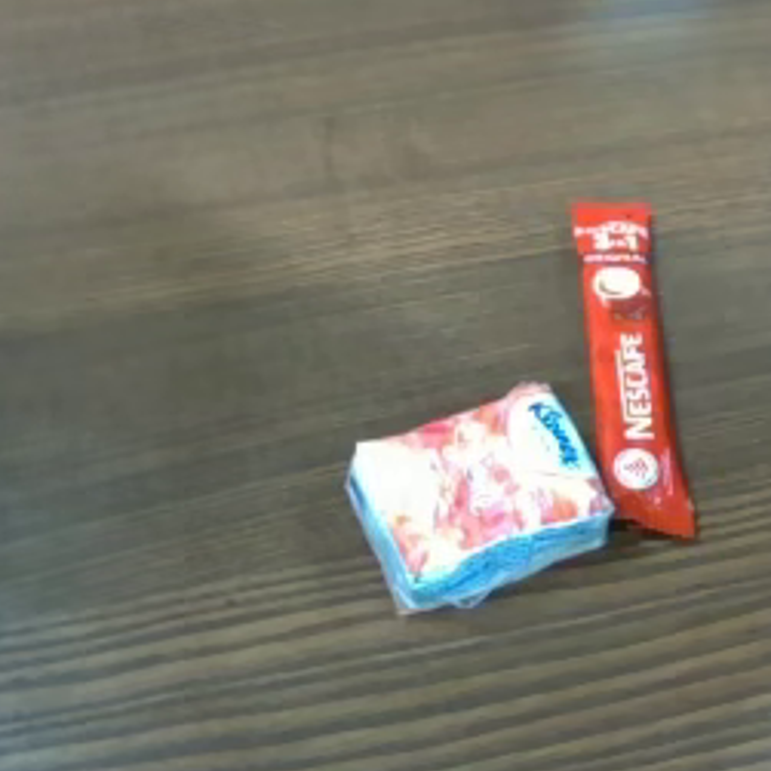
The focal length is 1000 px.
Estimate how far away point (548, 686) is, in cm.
29.9
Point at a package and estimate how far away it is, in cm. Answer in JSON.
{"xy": [474, 493], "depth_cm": 30.4}
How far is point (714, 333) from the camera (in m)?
0.388
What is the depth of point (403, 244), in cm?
40.6
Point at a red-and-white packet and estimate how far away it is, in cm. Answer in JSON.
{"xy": [612, 225], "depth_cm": 40.5}
